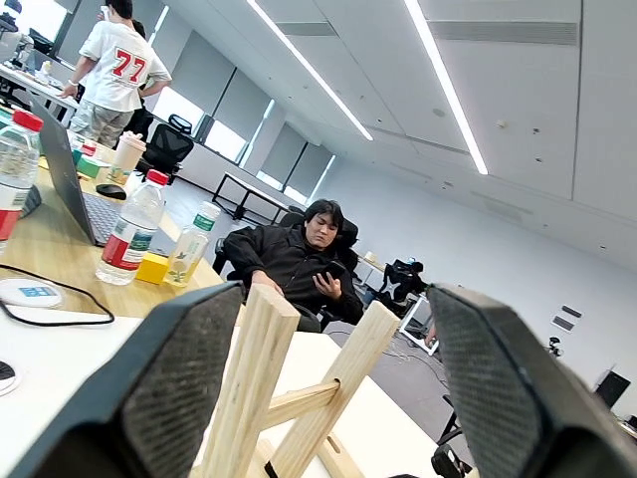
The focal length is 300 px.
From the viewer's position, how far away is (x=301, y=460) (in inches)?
12.89

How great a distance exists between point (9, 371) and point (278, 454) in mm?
288

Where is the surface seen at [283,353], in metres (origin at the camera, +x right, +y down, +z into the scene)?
(-0.029, 0.058, 0.192)

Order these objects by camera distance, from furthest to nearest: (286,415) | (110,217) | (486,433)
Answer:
(110,217) > (286,415) > (486,433)

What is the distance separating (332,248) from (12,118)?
3.983 feet

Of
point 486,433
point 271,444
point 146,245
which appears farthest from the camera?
point 146,245

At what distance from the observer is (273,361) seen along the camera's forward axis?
190 millimetres

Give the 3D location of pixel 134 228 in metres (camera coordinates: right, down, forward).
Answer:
(-0.347, -0.061, 0.540)

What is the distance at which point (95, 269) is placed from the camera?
0.561 metres

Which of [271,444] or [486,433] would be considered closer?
[486,433]

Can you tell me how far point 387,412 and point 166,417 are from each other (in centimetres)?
68.1

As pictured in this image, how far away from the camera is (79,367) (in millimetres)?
348

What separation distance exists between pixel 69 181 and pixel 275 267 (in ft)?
2.570

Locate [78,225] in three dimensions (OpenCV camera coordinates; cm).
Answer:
(-55.7, -8.3, 67.1)

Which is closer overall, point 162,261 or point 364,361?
point 364,361

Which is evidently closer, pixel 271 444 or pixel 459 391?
pixel 459 391

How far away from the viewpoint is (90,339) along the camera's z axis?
1.293 ft

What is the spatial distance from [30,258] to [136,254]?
0.493ft

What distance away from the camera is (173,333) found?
0.063m

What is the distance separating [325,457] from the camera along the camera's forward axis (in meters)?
0.423

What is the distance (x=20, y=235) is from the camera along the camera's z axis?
529 millimetres

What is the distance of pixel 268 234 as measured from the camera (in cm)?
140.0

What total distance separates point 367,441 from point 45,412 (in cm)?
44.7
